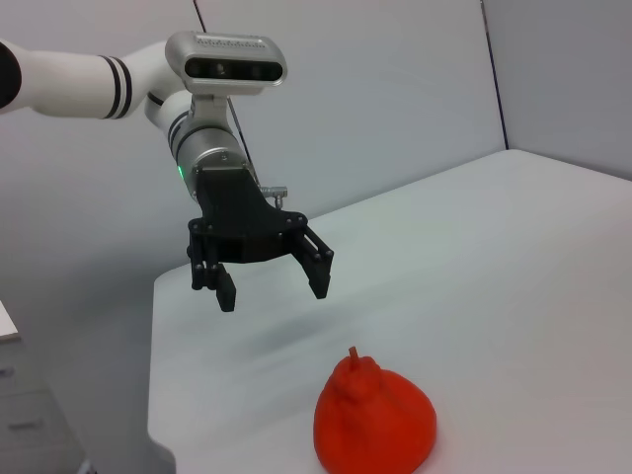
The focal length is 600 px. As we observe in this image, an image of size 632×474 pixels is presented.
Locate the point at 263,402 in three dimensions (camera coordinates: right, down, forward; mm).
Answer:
(-52, 143, 521)

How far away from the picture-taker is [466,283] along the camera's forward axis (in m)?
0.612

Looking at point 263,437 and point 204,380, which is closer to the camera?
point 263,437

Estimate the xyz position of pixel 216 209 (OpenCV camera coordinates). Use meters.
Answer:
(-0.082, -0.022, 0.464)

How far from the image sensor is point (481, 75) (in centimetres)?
94.0

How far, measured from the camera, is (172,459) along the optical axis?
0.487 meters

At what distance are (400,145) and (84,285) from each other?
514mm

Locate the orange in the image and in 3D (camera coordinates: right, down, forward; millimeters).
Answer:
[375,420], at (34, 118, 388)

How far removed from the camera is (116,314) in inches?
34.87

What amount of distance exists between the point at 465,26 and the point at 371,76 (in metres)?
0.164

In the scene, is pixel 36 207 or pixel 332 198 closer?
pixel 36 207

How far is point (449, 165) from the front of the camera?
970mm

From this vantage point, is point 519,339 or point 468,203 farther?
point 468,203

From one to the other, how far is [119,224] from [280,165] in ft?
0.806

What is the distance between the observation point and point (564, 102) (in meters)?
0.812

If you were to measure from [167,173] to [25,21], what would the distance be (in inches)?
9.90

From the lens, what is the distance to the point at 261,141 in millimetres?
878

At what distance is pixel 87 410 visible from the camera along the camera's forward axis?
0.924 m
